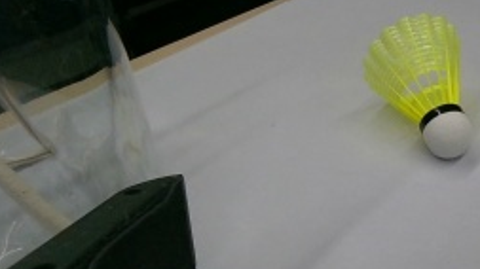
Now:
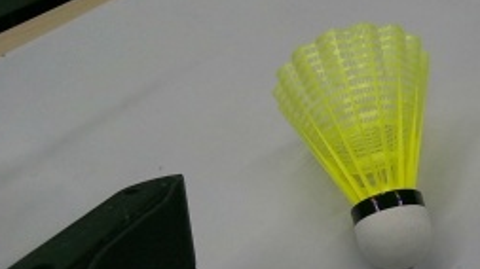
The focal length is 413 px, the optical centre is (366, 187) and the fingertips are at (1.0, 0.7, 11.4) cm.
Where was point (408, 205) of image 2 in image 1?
[456, 113]
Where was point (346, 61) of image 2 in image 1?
[415, 34]
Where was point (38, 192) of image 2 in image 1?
[187, 141]
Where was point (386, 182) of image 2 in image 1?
[441, 99]
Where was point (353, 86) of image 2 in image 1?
[420, 47]
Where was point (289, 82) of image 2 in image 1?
[377, 51]
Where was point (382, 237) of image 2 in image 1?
[442, 130]
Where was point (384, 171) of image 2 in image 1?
[440, 93]
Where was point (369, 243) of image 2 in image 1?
[433, 136]
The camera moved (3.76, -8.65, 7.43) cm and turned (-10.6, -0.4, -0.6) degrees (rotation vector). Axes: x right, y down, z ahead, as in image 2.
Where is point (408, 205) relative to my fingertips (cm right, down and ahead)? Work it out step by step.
Match in image 1: (456, 113)
Lens distortion: small
Without the rotation = (456, 113) rotated by (10.6, 0.4, 0.6) degrees = (465, 31)
Disparity in y = 31 − 205 = -174 px
Pixels from centre = 31 − 187 = -156 px
Depth = (focal length × move down − pixels from centre × move ahead) / disparity = (413 × (-8.65) − (-156) × 7.43) / (-174) = (-3572.45 − (-1159.08)) / (-174) = -2413.37 / (-174) = 13.9 cm
Right of the camera = (x − centre x) × depth / focal length = (408 − 366) × 13.9 / 413 = 1.4 cm
Down from the camera = (y − centre y) × depth / focal length = (205 − 187) × 13.9 / 413 = 0.6 cm
Offset = (right, down, depth) − fingertips = (1.4, 0.6, 13.9) − (1.0, 0.7, 11.4) = (0.4, -0.1, 2.5) cm
If I closed now, would that point be between the fingertips? no
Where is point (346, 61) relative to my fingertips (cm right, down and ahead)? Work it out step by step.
Match in image 1: (415, 34)
Lens distortion: small
Without the rotation = (415, 34) rotated by (10.6, 0.4, 0.6) degrees = (425, -60)
Disparity in y = -60 − 61 = -121 px
Pixels from centre = -60 − 187 = -247 px
Depth = (focal length × move down − pixels from centre × move ahead) / disparity = (413 × (-8.65) − (-247) × 7.43) / (-121) = (-3572.45 − (-1835.21)) / (-121) = -1737.24 / (-121) = 14.4 cm
Right of the camera = (x − centre x) × depth / focal length = (346 − 366) × 14.4 / 413 = -0.7 cm
Down from the camera = (y − centre y) × depth / focal length = (61 − 187) × 14.4 / 413 = -4.4 cm
Offset = (right, down, depth) − fingertips = (-0.7, -4.4, 14.4) − (1.0, 0.7, 11.4) = (-1.7, -5.1, 3.0) cm
If I closed now, would that point be between the fingertips? no
